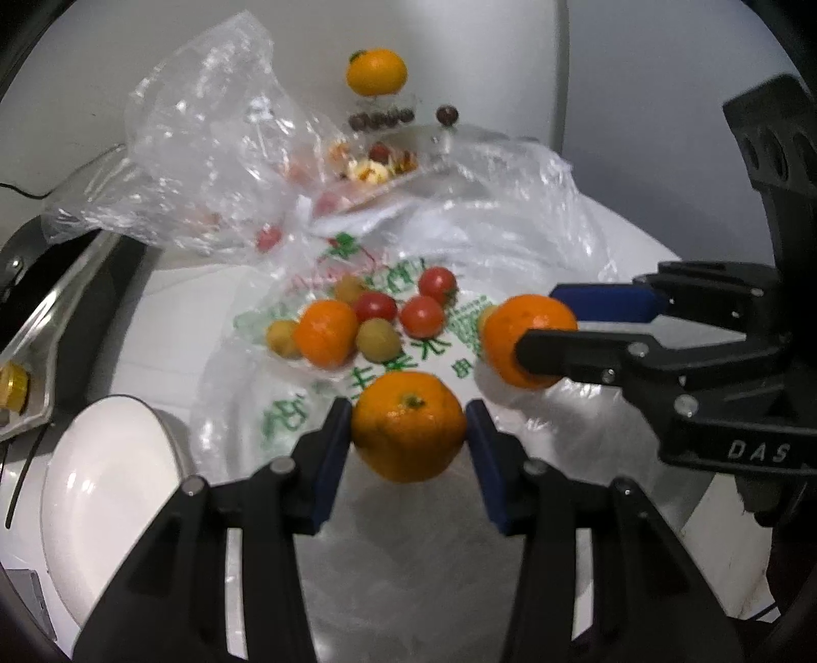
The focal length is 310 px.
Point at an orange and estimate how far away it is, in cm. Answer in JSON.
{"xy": [407, 417], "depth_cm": 10.3}
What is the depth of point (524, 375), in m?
0.129
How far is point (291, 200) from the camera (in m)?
0.277
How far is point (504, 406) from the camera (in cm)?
16.8
